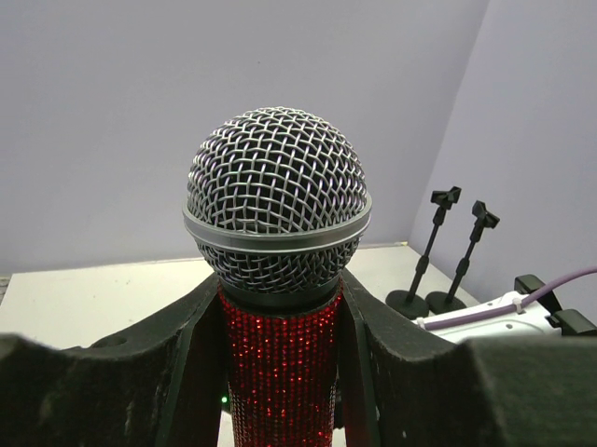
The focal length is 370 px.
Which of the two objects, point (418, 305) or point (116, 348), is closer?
point (116, 348)

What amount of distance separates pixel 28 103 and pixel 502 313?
830 millimetres

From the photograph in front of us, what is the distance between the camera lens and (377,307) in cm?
9.7

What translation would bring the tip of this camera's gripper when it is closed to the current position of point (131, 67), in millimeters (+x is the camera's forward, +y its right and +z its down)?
(559, -326, -333)

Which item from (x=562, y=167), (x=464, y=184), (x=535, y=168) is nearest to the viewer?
(x=562, y=167)

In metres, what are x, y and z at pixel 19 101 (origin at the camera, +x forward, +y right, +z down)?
(0.660, -0.515, -0.231)

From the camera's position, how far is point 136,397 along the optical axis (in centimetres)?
5.8

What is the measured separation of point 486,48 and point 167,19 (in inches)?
33.03

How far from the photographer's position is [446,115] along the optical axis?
1.11 meters

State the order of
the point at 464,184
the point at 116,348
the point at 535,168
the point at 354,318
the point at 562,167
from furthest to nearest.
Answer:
the point at 464,184, the point at 535,168, the point at 562,167, the point at 354,318, the point at 116,348

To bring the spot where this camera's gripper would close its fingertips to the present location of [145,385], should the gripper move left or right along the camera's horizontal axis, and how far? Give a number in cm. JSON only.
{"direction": "left", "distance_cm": 2.0}

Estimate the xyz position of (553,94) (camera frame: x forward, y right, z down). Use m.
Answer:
(0.859, 0.601, -0.318)

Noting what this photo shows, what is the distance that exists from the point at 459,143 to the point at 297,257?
1153 millimetres

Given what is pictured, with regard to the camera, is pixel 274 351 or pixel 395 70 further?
pixel 395 70

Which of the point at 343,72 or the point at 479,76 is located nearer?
the point at 343,72

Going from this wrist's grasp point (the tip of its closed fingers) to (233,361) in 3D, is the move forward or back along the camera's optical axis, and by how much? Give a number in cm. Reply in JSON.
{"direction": "back", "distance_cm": 3.8}

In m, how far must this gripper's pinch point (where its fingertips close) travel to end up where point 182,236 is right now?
0.83

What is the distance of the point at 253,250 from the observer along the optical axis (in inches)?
3.31

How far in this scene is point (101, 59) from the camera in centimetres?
68.1

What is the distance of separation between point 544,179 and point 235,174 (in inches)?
40.01

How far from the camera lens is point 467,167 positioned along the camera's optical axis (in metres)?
1.08

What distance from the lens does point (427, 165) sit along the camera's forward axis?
1.18 meters

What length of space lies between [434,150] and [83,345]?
3.504 feet

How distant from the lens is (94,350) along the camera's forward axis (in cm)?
6.4

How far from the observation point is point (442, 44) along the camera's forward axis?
987mm

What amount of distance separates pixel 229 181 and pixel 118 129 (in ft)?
2.57

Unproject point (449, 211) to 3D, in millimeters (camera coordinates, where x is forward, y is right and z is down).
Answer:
(1147, 467, -51)
